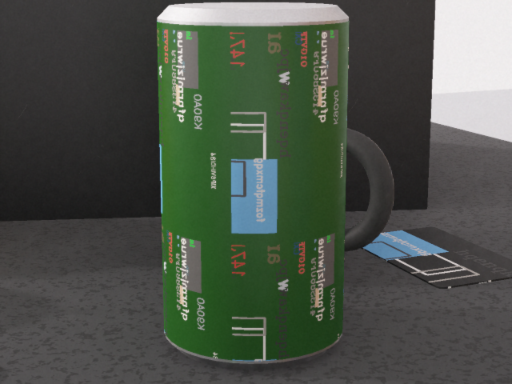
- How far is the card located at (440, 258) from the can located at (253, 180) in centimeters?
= 17.2
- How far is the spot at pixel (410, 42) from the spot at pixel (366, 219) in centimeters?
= 15.9
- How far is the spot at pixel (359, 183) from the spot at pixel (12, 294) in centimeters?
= 21.5
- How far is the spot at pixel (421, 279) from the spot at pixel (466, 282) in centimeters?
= 2.0
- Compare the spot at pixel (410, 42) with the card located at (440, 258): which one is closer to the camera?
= card located at (440, 258)
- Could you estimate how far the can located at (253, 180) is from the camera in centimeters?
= 31.4
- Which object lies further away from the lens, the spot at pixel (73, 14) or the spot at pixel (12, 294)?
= spot at pixel (73, 14)
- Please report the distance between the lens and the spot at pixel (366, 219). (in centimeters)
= 40.7
